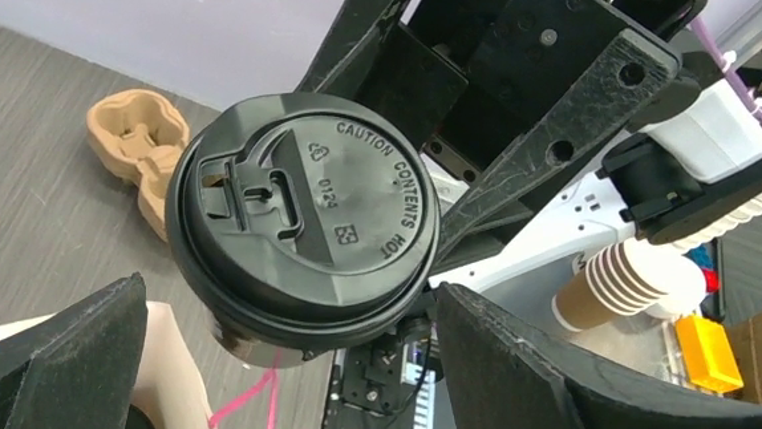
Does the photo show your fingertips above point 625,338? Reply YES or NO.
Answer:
YES
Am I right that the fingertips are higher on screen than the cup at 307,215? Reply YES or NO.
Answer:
NO
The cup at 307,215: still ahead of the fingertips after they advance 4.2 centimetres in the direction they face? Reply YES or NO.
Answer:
NO
